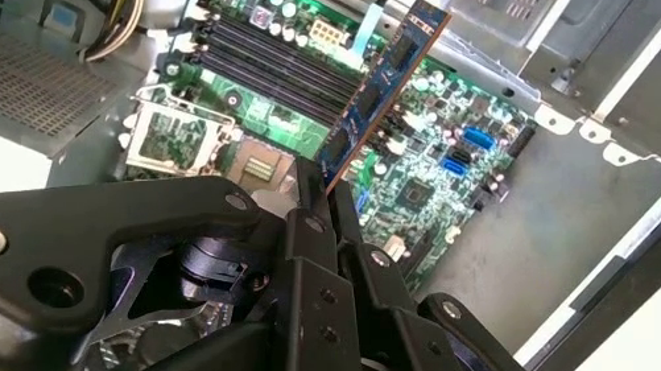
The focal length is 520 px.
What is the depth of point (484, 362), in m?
0.10
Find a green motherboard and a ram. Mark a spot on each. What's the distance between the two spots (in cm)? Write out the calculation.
Green motherboard: at (428, 173), depth ≈ 37.2 cm
Ram: at (387, 74), depth ≈ 15.1 cm
Offset across the image ≈ 7.0 cm
Depth offset = 37.2 − 15.1 = 22.1 cm
Total distance = √(offset across the image² + depth offset²) = √(7.0² + 22.1²) = 23.2 cm
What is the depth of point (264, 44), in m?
0.33
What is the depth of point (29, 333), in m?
0.06
